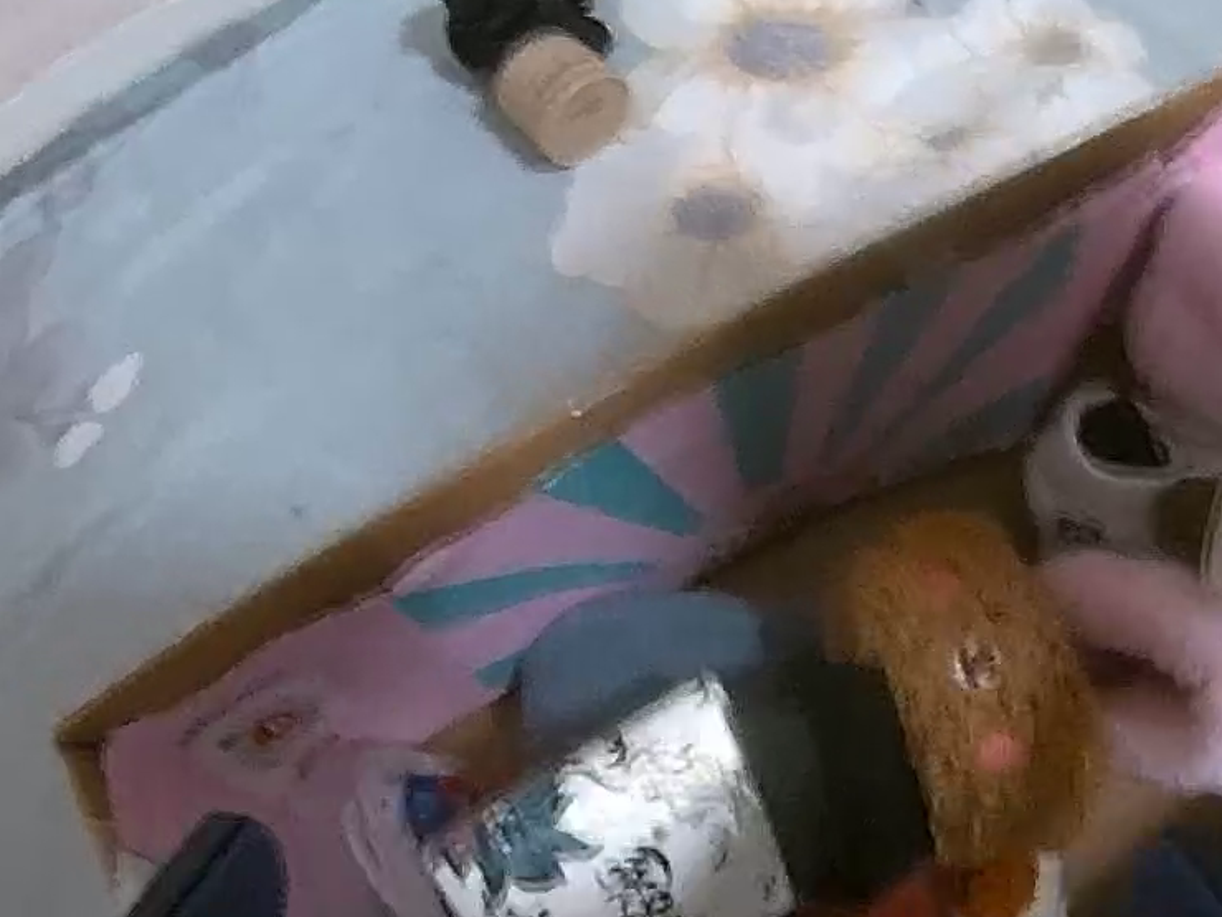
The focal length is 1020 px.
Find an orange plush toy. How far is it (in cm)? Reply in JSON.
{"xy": [935, 605], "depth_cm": 19.6}
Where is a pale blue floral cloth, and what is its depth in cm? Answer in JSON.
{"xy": [164, 329], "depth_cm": 29.4}
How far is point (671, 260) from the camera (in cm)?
30.0
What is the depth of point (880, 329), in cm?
20.0
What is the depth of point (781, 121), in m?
0.318
